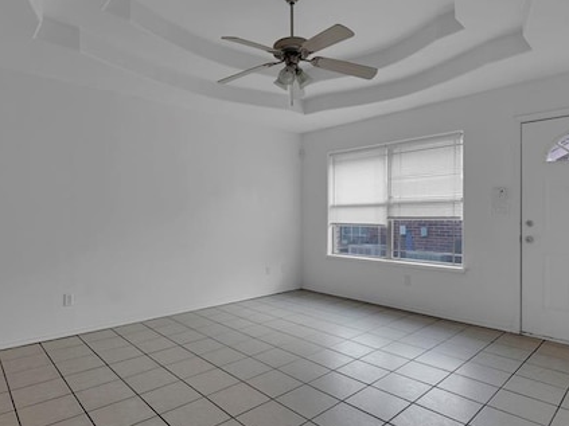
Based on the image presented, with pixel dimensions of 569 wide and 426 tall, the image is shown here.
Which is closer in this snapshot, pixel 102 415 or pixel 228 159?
pixel 102 415

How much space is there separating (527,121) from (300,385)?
347cm

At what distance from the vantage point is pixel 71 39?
309 cm

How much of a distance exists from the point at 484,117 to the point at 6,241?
16.9ft

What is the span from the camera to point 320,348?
11.9 feet

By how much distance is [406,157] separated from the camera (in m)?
5.05

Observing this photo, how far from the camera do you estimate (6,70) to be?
3502 mm

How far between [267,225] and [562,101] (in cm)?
383

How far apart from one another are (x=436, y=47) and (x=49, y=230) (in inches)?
165

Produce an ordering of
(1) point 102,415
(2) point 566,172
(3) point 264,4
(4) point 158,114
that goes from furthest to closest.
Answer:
(4) point 158,114 → (2) point 566,172 → (3) point 264,4 → (1) point 102,415

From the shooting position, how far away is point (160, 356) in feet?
11.1

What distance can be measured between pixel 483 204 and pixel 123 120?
4.22 metres

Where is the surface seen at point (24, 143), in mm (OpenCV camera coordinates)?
(-2575, -691, 3627)

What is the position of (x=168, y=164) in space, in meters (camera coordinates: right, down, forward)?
(-1.48, -0.61, 4.71)

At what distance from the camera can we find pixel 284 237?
607 cm

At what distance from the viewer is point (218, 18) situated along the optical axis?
3.15 m

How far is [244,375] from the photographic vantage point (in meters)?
3.01

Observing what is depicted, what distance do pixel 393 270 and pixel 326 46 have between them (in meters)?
3.39

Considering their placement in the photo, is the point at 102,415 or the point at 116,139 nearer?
the point at 102,415

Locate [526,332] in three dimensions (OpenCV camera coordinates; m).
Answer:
(2.51, 1.25, 3.99)

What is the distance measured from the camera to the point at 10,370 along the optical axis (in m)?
3.04

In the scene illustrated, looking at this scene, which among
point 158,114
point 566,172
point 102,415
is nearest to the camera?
point 102,415

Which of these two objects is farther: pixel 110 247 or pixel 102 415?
pixel 110 247
